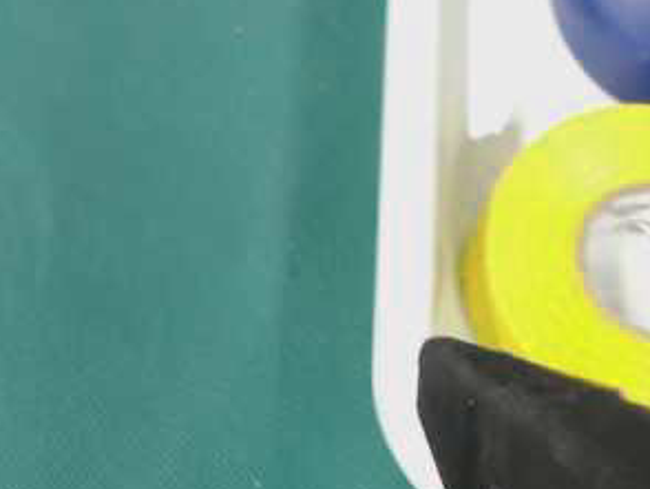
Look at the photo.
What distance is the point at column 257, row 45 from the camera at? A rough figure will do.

33 centimeters

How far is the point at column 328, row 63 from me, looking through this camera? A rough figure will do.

33 centimeters

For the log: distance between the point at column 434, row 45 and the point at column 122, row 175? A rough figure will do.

7 centimeters

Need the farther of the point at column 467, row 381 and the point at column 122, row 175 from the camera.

the point at column 122, row 175

